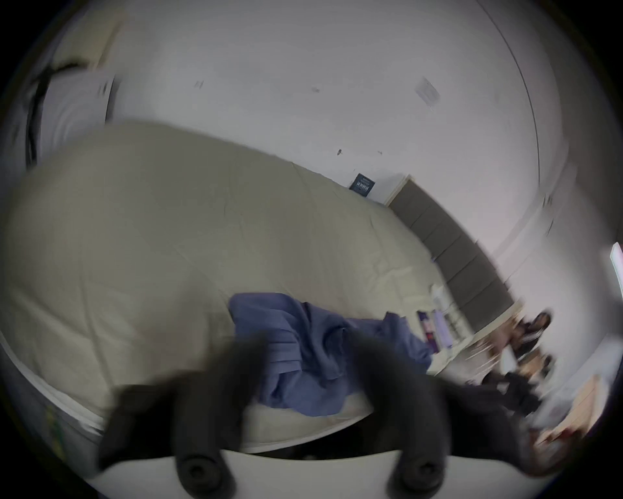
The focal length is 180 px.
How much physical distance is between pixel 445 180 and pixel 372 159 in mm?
880

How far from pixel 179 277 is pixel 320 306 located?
263mm

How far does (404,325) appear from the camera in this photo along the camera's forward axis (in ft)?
1.018

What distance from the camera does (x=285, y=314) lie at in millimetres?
229

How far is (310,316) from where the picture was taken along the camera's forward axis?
0.813 ft

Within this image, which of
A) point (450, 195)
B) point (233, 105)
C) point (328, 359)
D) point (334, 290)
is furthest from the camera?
point (450, 195)

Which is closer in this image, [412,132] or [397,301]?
[397,301]

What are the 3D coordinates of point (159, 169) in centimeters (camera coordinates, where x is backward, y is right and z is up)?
(-37.2, -43.2, 23.0)

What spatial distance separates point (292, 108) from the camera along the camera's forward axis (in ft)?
2.803

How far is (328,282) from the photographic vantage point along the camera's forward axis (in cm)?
42.2

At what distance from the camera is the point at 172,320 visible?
190mm

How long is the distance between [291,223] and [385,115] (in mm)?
1084

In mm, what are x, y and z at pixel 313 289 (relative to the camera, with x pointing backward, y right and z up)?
(-379, 3, -82)

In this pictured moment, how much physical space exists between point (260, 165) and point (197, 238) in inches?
21.64

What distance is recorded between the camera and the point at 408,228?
1.157m

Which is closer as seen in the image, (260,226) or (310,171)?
(260,226)

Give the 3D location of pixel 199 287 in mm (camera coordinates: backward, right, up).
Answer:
(-248, -174, -58)

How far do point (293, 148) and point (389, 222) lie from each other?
0.749m

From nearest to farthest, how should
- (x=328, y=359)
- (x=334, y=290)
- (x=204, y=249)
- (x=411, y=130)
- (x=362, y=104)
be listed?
(x=328, y=359)
(x=204, y=249)
(x=334, y=290)
(x=362, y=104)
(x=411, y=130)

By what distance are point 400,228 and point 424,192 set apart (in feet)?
1.160

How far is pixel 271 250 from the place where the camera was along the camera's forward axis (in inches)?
15.48

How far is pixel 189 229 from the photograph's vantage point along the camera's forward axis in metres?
0.310

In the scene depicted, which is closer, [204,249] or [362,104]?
[204,249]
